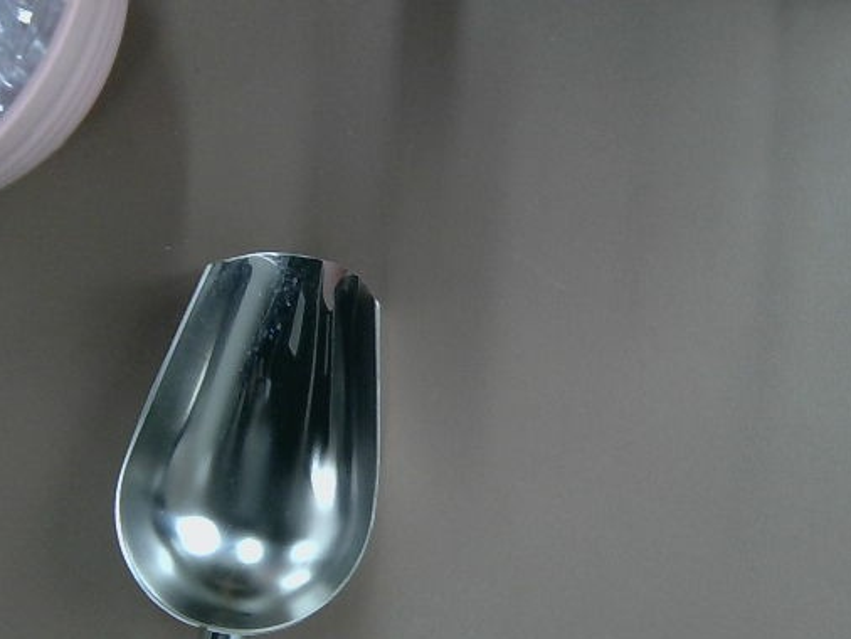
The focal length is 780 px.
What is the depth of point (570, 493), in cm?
32.5
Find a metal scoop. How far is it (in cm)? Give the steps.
Position in the image: (249, 475)
Edges: (118, 530), (369, 530)
Size in pixels = 369 − 118 = 251 px
Real size ≈ 9.3 cm
Distance from the camera = focal length × real size ÷ size in pixels = 780 × 9.3 ÷ 251 = 28.9 cm
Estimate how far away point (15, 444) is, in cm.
33.2
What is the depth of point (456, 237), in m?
0.32
